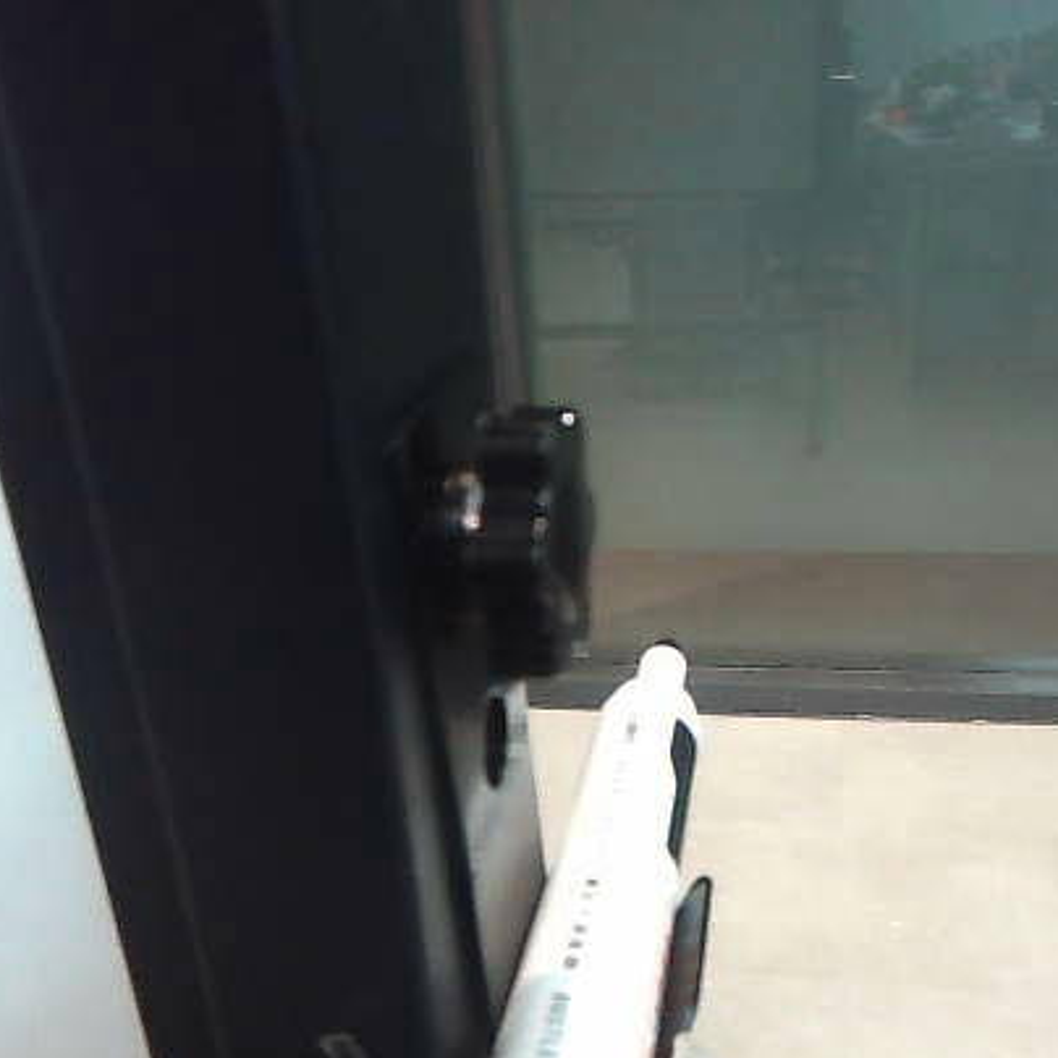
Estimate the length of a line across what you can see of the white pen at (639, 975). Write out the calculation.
Physical size ~ 1.8 cm
Endpoints: (531, 942), (701, 994)
Size in the image = sqrt((701 - 531)**2 + (994 - 942)**2) = 178 px
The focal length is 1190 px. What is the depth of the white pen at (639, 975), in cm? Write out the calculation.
Depth = focal length * physical size / size in the image = 1190 * 1.8 / 178 = 12.0 cm
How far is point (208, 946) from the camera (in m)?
0.10
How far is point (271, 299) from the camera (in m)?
0.08
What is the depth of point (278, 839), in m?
0.10
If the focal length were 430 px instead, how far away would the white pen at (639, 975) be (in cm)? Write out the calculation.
Depth = focal length * physical size / size in the image = 430 * 1.8 / 178 = 4.3 cm
